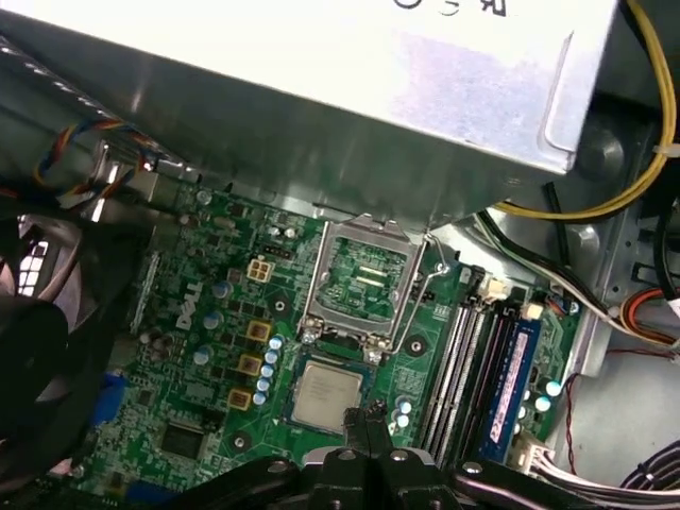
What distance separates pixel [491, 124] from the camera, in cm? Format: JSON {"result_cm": 8.3}
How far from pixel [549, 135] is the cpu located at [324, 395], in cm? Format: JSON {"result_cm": 17.1}
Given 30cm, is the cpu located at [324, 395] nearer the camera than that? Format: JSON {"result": true}
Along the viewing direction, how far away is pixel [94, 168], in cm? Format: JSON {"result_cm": 18.2}
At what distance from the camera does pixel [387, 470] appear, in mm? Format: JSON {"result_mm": 98}
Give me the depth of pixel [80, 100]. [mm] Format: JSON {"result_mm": 140}
